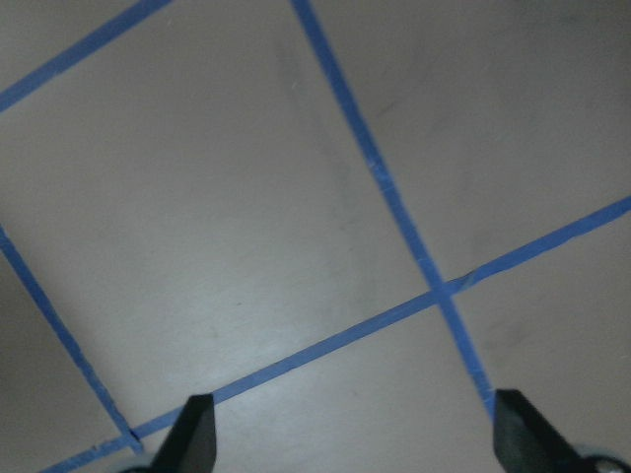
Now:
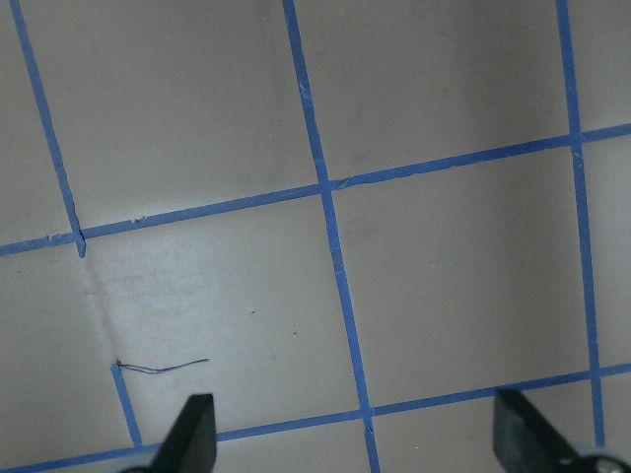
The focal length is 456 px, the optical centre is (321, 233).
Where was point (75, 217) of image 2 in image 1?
[119, 416]
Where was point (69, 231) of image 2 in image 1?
[117, 434]
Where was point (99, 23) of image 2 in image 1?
[68, 163]
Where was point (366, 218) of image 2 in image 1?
[511, 319]
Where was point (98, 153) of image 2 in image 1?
[121, 331]
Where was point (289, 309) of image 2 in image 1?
[432, 462]
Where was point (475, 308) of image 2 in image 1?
out of view
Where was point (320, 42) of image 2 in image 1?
[382, 94]
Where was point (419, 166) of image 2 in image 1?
[574, 226]
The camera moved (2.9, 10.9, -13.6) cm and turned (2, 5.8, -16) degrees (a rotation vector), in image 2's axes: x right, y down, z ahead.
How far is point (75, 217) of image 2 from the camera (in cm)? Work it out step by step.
Match in image 1: (119, 416)
Lens distortion: small
With the camera's turn undone = (119, 416) rotated by (-2, -5.8, 16) degrees = (9, 371)
Shift in y = 371 - 217 = 154 px
Pixels from centre = 371 - 233 = 138 px
Depth = (focal length · move down - pixels from centre · move ahead) / shift = (456 · 10.9 - 138 · (-13.6)) / 154 = (4970.4 - (-1876.8)) / 154 = 6847.2 / 154 = 44.5 cm
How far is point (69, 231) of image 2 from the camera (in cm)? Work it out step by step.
Match in image 1: (117, 434)
Lens distortion: small
With the camera's turn undone = (117, 434) rotated by (-2, -5.8, 16) degrees = (1, 390)
Shift in y = 390 - 231 = 159 px
Pixels from centre = 390 - 233 = 157 px
Depth = (focal length · move down - pixels from centre · move ahead) / shift = (456 · 10.9 - 157 · (-13.6)) / 159 = (4970.4 - (-2135.2)) / 159 = 7105.6 / 159 = 44.7 cm
